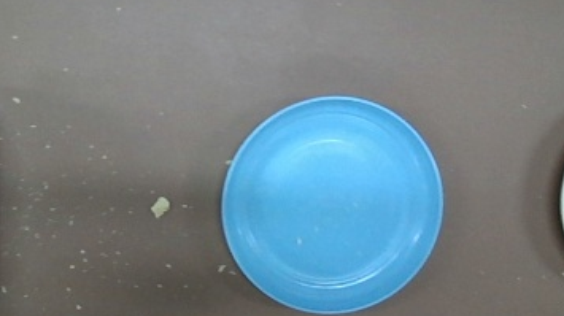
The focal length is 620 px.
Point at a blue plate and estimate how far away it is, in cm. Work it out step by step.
Position in the image: (332, 202)
Edges: (223, 205), (442, 205)
Size in pixels = 442 - 223 = 219 px
Actual size ≈ 19.9 cm
Depth = focal length · actual size / size in pixels = 620 · 19.9 / 219 = 56.3 cm
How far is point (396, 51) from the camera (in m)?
0.557
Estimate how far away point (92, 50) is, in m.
0.542
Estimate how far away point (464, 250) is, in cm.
59.1
